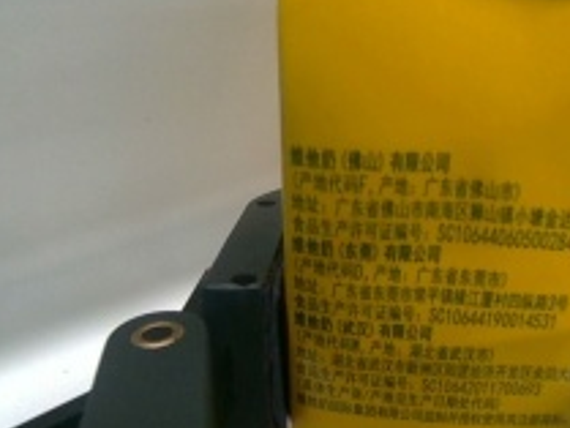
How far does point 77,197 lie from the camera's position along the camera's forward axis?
14.3cm

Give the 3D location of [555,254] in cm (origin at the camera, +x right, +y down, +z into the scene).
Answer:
(2.8, 0.4, 5.9)

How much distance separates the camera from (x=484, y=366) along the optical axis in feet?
0.225

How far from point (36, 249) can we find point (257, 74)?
0.215ft

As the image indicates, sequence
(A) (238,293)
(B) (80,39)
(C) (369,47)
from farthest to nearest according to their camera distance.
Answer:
(B) (80,39) → (A) (238,293) → (C) (369,47)

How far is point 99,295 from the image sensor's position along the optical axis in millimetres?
146

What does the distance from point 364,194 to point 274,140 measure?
3.93 inches

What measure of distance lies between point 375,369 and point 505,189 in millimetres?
29

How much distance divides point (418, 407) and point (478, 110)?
4.0cm

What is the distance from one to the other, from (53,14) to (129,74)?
19mm

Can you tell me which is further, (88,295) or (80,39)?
(88,295)

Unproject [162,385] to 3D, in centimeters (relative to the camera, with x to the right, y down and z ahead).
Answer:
(-1.2, 1.8, 6.4)

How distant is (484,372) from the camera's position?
0.069 metres

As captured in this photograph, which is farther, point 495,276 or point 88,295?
point 88,295

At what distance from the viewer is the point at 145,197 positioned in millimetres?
152

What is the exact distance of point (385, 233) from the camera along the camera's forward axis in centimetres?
6.2

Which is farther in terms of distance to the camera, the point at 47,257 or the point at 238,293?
the point at 47,257

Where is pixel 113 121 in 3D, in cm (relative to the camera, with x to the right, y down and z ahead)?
(-3.6, -2.0, 13.4)

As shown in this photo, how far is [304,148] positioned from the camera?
2.37 inches

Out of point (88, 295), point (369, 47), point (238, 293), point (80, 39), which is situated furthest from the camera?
point (88, 295)

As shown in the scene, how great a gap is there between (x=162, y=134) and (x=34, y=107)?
28 mm

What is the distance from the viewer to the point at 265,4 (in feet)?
0.427

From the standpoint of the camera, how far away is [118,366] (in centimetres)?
6.7
